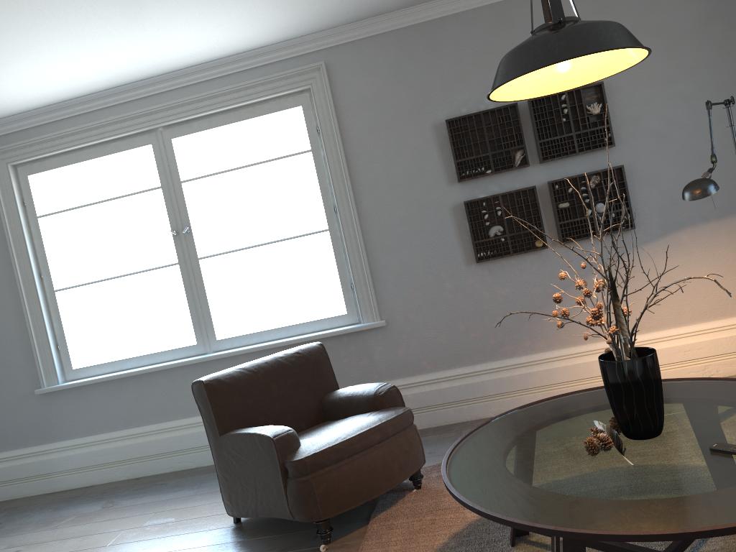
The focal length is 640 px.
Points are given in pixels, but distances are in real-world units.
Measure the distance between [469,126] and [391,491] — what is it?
2.32 meters

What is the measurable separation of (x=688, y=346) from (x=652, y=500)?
276 centimetres

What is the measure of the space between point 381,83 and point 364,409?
7.16ft

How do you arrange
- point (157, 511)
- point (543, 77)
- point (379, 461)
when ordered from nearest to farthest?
point (543, 77)
point (379, 461)
point (157, 511)

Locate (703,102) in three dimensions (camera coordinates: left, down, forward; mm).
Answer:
(-2096, -1059, 3984)

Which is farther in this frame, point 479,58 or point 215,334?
point 215,334

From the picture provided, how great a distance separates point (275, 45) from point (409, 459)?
2814 mm

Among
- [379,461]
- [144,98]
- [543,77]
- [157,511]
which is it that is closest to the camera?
[543,77]

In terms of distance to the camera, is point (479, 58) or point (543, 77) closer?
point (543, 77)

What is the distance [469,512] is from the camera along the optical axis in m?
2.87

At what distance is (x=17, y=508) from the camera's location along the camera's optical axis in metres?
4.52

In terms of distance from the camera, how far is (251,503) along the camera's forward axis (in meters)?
3.09

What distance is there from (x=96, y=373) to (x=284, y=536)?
2.36 m

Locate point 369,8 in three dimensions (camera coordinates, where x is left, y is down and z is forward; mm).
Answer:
(-11, -1649, 3988)

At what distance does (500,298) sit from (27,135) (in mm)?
3572

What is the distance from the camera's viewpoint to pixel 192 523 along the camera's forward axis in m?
3.50

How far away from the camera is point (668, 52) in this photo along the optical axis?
13.1 feet

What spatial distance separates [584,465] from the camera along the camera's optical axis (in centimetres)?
193

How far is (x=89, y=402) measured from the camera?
15.4ft

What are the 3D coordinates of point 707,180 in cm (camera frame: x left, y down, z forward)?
(-148, -40, 277)

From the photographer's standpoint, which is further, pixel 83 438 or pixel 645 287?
pixel 83 438

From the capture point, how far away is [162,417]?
4.63 metres

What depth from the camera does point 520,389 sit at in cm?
421
